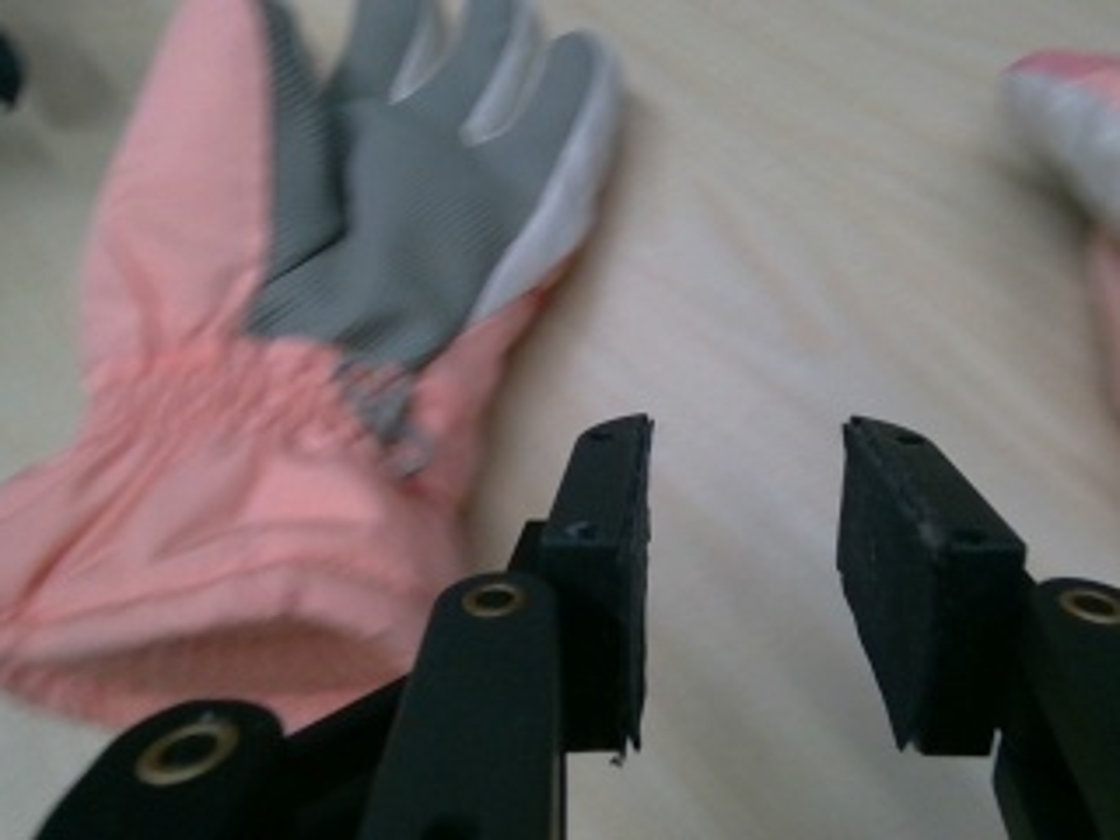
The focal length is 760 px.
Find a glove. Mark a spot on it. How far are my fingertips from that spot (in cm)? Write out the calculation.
Where the fingertips would meet: at (731, 464), depth ≈ 11.2 cm
Glove: at (344, 218), depth ≈ 17.6 cm
Forward = object depth − fingertip depth = 17.6 − 11.2 = 6.4 cm
Right of the fingertips ≈ -8.4 cm
Down from the fingertips ≈ -5.3 cm
Total distance = √(forward² + right² + down²) = √(6.4² + (-8.4)² + (-5.3)²) = 11.8 cm
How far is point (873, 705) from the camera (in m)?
0.15
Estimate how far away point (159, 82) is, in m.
0.18
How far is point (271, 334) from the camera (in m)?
0.16
